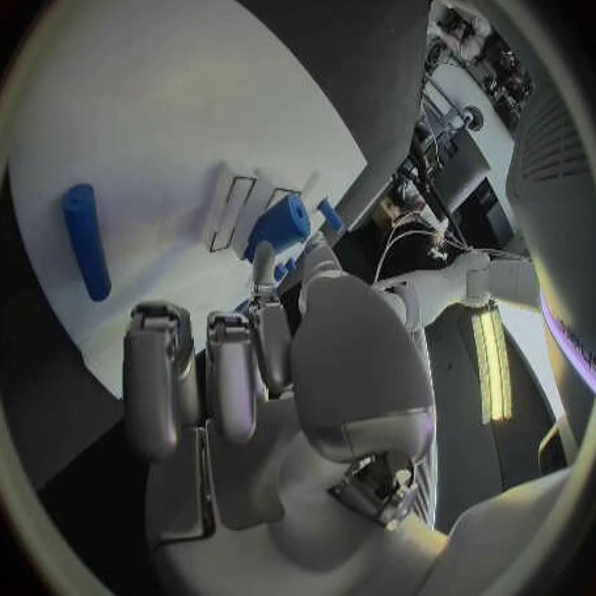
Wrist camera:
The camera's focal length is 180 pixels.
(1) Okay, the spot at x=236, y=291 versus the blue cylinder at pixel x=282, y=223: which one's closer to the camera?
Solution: The blue cylinder at pixel x=282, y=223
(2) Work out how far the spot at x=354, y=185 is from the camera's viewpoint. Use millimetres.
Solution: 314 mm
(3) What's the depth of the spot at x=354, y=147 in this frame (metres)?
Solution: 0.192 m
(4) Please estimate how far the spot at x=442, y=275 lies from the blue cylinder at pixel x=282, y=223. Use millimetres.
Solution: 441 mm
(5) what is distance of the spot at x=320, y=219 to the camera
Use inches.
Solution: 12.1 in
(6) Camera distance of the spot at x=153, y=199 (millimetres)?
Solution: 69 mm
